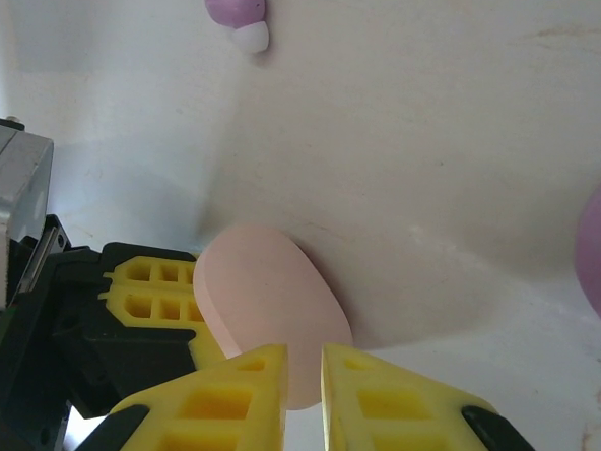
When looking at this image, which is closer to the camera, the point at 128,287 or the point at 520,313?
the point at 520,313

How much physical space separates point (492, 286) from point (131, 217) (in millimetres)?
201

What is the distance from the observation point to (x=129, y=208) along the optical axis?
236mm

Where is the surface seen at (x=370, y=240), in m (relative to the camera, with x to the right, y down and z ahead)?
(0.023, 0.005, 0.135)

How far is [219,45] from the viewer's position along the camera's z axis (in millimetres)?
151

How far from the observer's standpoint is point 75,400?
0.524 feet

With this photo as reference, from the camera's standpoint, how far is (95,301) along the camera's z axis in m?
0.148

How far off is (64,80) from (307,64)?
0.188 m

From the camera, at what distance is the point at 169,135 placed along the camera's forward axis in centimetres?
18.9

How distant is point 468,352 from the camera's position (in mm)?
124

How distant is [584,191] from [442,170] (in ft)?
0.111

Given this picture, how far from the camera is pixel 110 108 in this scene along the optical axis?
216mm

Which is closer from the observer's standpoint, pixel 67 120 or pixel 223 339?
pixel 223 339

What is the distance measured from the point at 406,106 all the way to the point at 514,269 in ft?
0.177

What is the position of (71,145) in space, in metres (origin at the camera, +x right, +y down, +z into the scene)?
(-0.152, -0.053, 0.262)

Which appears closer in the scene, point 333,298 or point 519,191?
point 519,191

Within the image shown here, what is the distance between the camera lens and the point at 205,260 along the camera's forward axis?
11.7 centimetres
